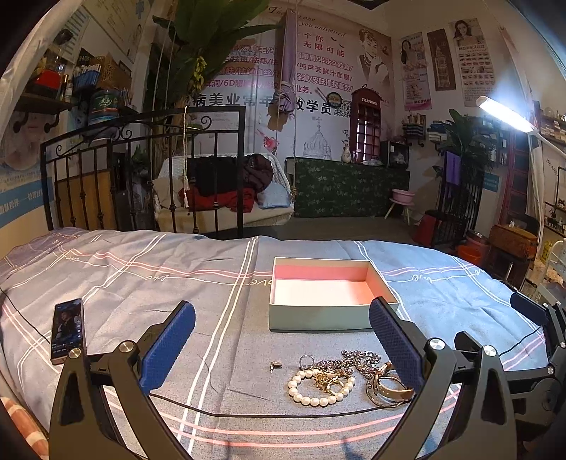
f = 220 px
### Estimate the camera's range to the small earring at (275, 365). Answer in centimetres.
23.5 centimetres, roughly.

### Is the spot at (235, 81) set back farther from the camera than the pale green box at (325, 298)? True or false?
true

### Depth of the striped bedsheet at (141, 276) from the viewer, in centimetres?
It's about 41.6 centimetres away.

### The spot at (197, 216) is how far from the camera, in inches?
Roughly 57.9 inches.

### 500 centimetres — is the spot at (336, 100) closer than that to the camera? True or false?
true

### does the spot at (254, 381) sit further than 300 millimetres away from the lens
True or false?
false

